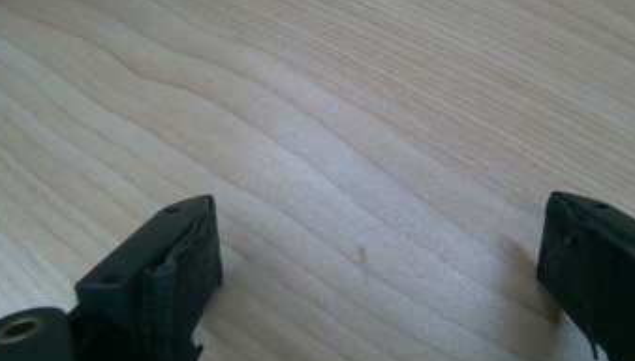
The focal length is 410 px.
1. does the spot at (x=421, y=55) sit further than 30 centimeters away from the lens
No
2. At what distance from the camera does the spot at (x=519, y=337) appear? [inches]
Close to 3.7 inches.
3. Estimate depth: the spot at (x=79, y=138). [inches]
Approximately 5.0 inches.
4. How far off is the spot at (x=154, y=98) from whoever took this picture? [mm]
Close to 135 millimeters.
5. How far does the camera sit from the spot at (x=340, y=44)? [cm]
The spot at (x=340, y=44) sits about 14.5 centimeters away.
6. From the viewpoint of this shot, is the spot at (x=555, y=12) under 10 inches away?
Yes
